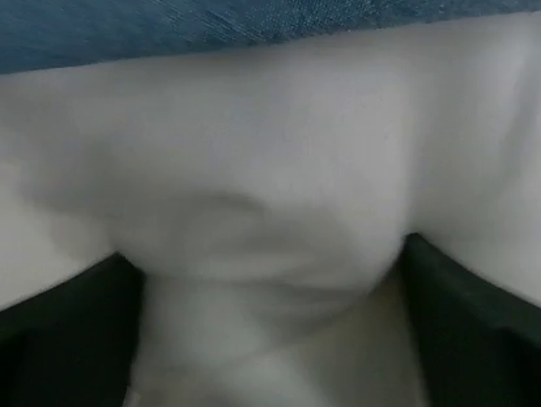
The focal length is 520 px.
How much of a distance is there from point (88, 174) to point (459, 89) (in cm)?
8.5

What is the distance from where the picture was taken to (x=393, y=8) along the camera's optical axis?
0.09 meters

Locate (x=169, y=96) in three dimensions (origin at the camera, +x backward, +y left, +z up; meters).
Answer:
(-0.109, 0.021, 0.023)

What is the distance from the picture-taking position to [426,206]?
0.401 feet

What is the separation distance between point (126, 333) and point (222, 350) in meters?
0.02

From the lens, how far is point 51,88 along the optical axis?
0.377 feet

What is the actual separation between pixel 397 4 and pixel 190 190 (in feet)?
0.18

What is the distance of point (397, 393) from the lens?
131 mm

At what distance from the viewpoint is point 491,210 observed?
122 millimetres

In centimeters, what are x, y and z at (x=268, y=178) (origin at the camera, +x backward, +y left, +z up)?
(-11.0, 0.0, 0.5)

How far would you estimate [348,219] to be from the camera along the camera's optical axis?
115 mm

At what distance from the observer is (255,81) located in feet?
0.35

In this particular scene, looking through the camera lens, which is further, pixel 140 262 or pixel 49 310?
pixel 140 262

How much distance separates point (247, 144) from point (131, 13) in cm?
3.4

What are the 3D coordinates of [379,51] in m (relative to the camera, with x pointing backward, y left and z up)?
(-0.107, -0.023, 0.032)

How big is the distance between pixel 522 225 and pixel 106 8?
10.4 cm

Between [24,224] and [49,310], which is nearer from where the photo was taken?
[49,310]

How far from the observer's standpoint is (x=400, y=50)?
107 millimetres

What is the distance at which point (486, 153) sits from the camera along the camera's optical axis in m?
0.12

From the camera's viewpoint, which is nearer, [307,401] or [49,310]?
[49,310]

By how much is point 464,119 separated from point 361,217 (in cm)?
3.2
